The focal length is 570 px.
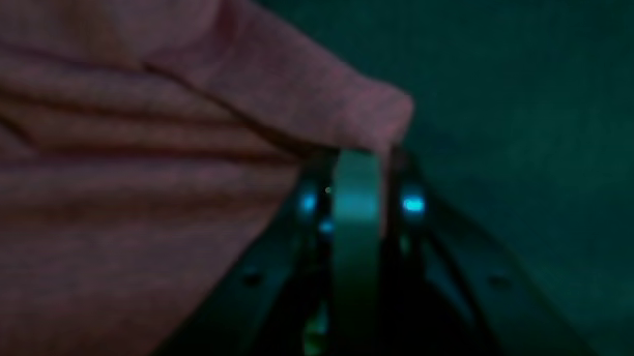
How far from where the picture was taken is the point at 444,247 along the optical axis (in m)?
0.086

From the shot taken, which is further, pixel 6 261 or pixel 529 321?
pixel 6 261

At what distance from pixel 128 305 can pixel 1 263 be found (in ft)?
0.101

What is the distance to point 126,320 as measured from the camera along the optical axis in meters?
0.135

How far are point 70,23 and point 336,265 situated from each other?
92 millimetres

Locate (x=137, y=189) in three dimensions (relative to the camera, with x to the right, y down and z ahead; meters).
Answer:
(-0.041, 0.003, 0.138)

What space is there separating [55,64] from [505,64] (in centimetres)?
11.6

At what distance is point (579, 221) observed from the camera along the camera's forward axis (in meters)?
0.162

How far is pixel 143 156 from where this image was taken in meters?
0.141

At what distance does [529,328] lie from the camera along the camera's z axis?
6.8 centimetres

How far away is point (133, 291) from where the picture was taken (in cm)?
13.5

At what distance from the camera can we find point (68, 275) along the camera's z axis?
5.37 inches

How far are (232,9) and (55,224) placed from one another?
0.066 metres

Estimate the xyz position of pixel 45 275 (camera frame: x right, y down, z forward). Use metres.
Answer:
(-0.063, 0.023, 0.137)

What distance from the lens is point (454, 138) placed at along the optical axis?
161mm

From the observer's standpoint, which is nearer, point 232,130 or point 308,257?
point 308,257

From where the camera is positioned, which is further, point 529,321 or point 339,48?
point 339,48

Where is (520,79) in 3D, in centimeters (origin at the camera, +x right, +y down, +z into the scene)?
(5.9, -2.9, 16.3)

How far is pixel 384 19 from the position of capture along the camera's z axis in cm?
16.3
